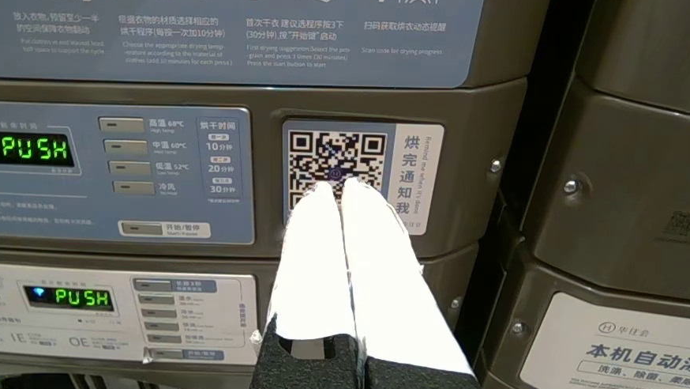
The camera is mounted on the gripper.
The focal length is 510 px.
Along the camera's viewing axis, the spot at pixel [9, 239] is 353 mm out.
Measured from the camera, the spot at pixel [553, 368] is 427 mm away.
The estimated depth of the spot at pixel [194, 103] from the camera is 303 mm.
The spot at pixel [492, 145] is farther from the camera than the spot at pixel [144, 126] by 48 mm.
